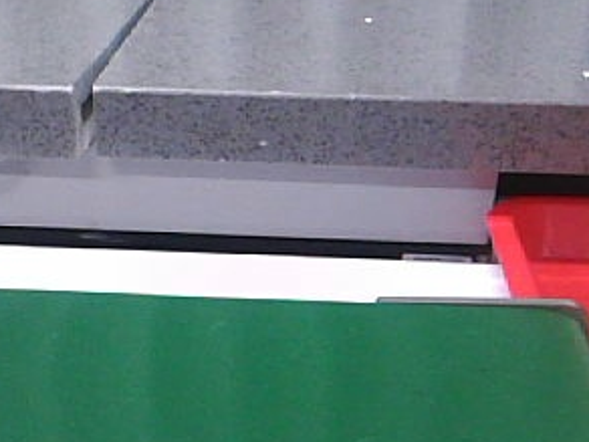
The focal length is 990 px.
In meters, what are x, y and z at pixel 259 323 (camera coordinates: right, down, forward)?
(-0.013, 0.037, 0.356)

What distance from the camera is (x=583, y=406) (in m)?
0.318

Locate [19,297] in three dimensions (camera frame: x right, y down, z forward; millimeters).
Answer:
(-103, 29, 366)

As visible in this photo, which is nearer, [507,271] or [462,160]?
[507,271]

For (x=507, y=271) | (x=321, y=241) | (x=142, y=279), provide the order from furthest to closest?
(x=321, y=241), (x=142, y=279), (x=507, y=271)

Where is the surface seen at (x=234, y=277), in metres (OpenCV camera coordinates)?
(-0.032, 0.030, 0.535)

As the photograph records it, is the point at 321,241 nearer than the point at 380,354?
No

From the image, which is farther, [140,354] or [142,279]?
[142,279]

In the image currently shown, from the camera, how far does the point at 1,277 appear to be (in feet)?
1.725

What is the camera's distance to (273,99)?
1.700 ft

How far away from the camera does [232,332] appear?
0.350 meters

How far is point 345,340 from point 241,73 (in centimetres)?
23.8

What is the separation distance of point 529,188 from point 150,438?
0.317 m

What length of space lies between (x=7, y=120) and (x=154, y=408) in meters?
0.261

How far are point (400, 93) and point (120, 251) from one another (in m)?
0.178

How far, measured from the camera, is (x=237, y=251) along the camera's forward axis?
56.9 centimetres

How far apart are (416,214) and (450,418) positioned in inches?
10.19

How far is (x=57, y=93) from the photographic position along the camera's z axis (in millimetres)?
512

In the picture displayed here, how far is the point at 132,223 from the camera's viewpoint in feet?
1.849

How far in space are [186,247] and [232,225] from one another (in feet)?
0.100

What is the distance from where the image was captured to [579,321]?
368 millimetres

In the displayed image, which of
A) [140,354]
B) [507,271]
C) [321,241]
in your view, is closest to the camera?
[140,354]

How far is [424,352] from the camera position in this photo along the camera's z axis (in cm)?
34.4
